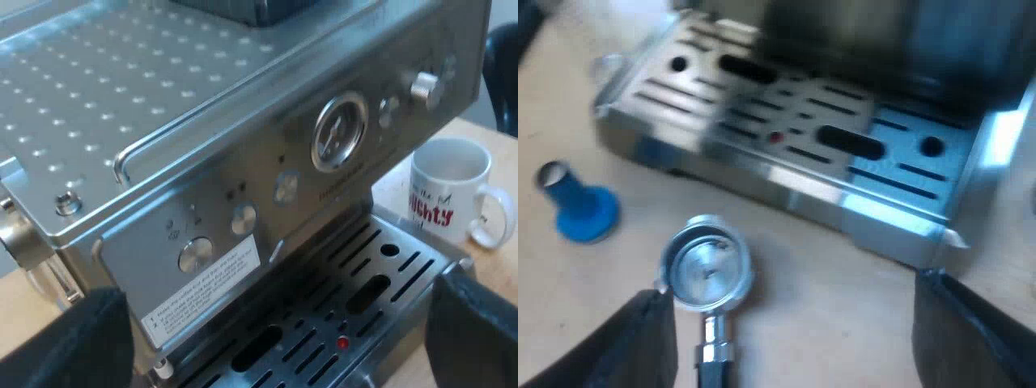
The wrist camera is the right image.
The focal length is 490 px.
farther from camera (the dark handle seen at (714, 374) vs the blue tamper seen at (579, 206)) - The blue tamper.
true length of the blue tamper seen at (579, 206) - 7.2 centimetres.
